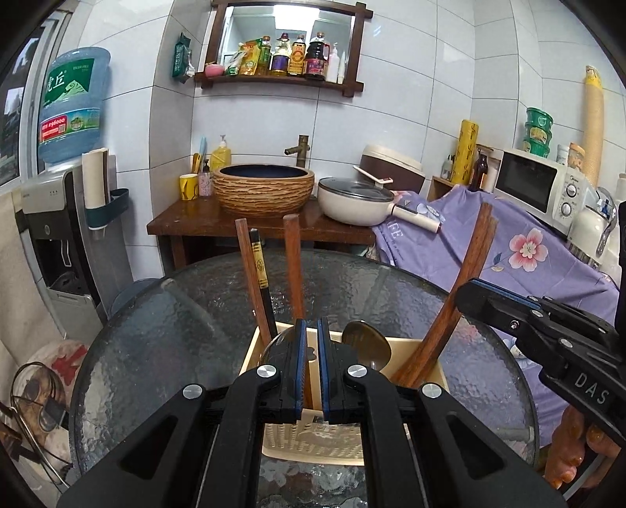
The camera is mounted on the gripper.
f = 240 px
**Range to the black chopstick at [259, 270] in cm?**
16.0

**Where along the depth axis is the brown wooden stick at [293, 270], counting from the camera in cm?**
13.4

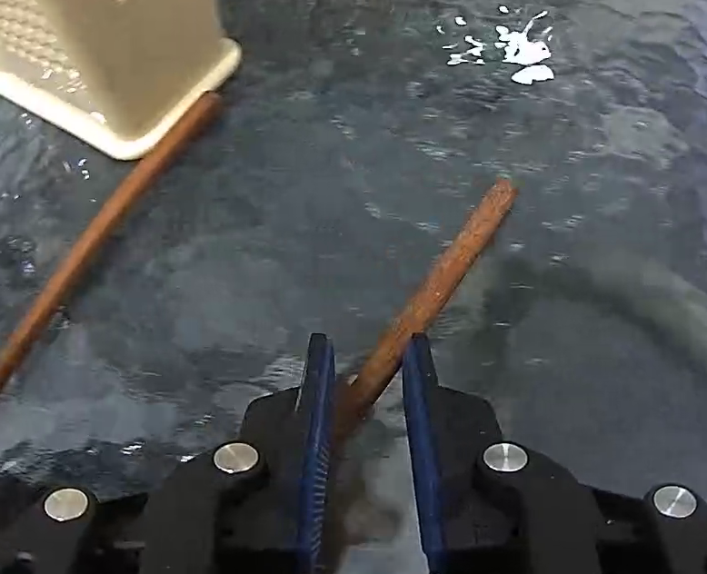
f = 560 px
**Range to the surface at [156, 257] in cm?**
15.8

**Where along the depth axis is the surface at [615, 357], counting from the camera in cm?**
12.9

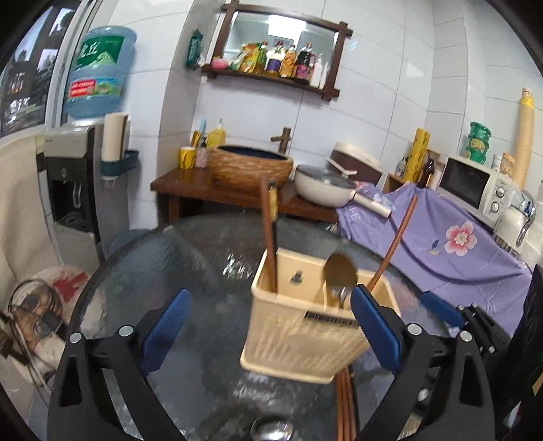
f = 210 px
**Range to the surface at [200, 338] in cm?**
25.7

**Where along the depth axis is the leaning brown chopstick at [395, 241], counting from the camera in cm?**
20.8

